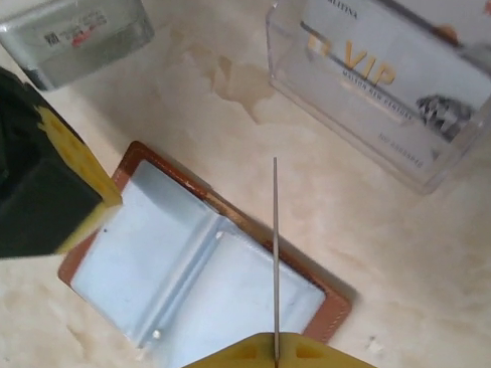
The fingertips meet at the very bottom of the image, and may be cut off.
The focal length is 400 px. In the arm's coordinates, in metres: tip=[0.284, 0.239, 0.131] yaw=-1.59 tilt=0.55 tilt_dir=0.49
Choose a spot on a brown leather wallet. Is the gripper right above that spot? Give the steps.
Brown leather wallet: pixel (334, 310)
Going straight down, the gripper lands at: (342, 275)
Gap right in the image ≈ -0.003 m
Gap up in the image ≈ -0.017 m
Image right, in the arm's axes = (cos(yaw), sin(yaw)) = (cos(-1.59), sin(-1.59)) = (-0.019, -1.000)
Image up, in the arm's axes = (-sin(yaw), cos(yaw)) = (1.000, -0.019)
Move = gap right × image right + gap up × image up = -0.003 × (-0.019, -1.000) + (-0.017) × (1.000, -0.019) = (-0.017, 0.003) m
Goal = tip + move = (0.284, 0.239) + (-0.017, 0.003) = (0.267, 0.242) m
Length of the move = √((-0.017)² + 0.003²) = 0.017 m
Lined up (within 0.02 m)? 0.017 < 0.02, so yes
